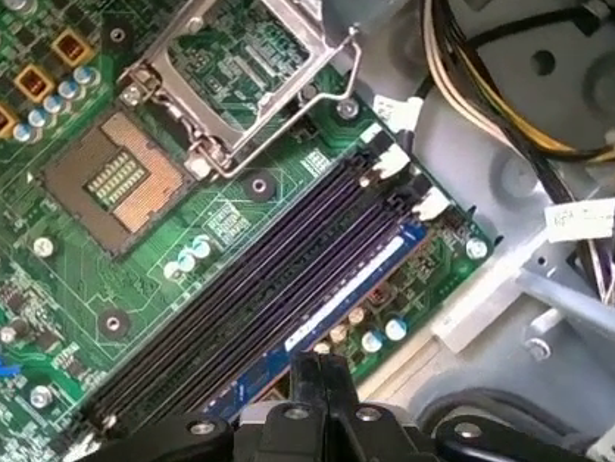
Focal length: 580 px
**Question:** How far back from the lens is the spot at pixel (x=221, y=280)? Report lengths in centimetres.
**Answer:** 21.1 centimetres

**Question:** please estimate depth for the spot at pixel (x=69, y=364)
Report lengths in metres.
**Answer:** 0.217 metres

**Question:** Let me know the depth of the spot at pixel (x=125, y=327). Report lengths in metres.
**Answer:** 0.217 metres

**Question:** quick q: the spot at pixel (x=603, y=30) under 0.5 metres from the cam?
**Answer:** Yes

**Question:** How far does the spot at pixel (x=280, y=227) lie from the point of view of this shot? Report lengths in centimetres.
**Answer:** 21.0 centimetres

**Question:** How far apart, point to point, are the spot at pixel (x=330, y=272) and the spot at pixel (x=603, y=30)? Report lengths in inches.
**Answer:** 5.7 inches

